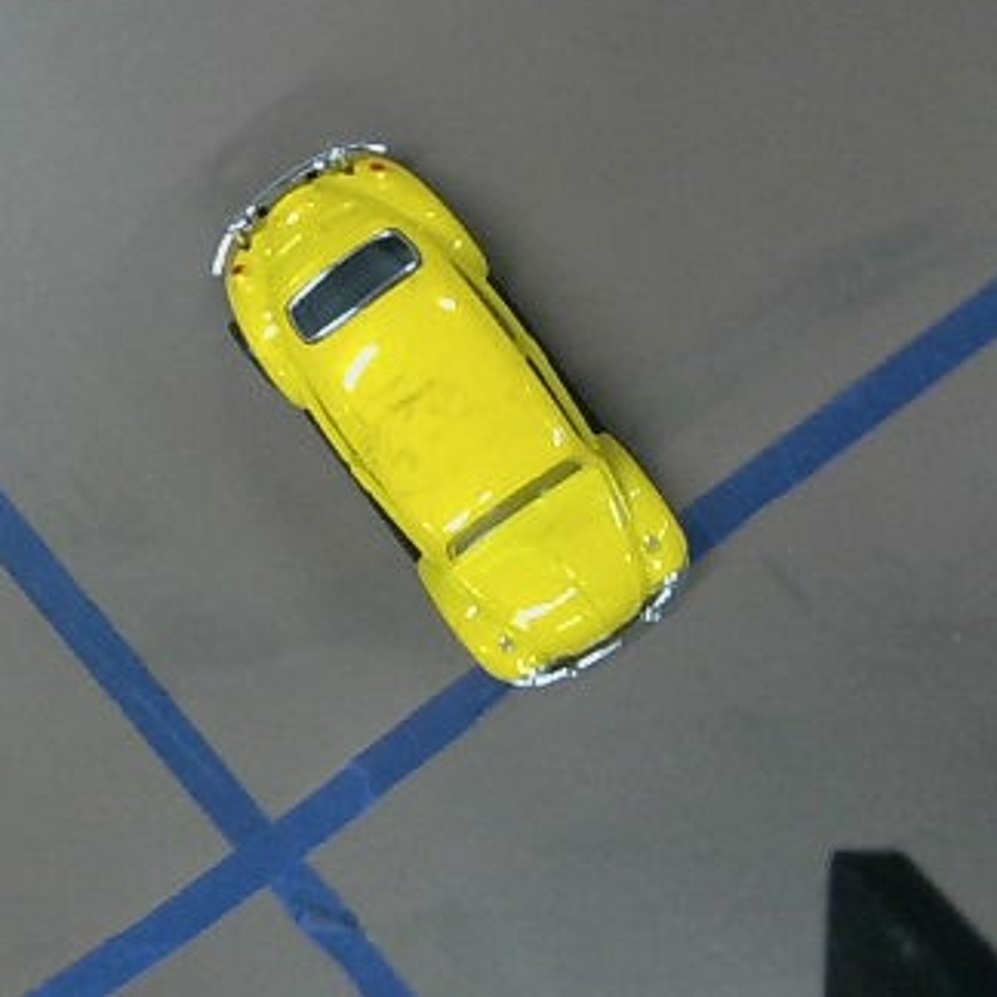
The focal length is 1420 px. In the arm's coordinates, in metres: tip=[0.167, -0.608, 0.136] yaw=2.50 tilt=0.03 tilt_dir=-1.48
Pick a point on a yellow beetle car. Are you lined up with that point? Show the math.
Yellow beetle car: at (549, 546)
Where the gripper would land: (351, 607)
Gap right in the picture ≈ 0.037 m
Gap up in the picture ≈ 0.018 m
Picture right, in the arm's axes = (cos(yaw), sin(yaw)) = (cos(2.50), sin(2.50)) = (-0.801, 0.598)
Picture up, in the arm's axes = (-sin(yaw), cos(yaw)) = (-0.598, -0.801)
Move = gap right × picture right + gap up × picture up = 0.037 × (-0.801, 0.598) + 0.018 × (-0.598, -0.801) = (-0.040, 0.008) m
Target = tip + move = (0.167, -0.608) + (-0.040, 0.008) = (0.127, -0.600) m
Distance to move = √((-0.040)² + 0.008²) = 0.041 m
Lined up (within 0.02 m)? 0.041 ≥ 0.02, so no
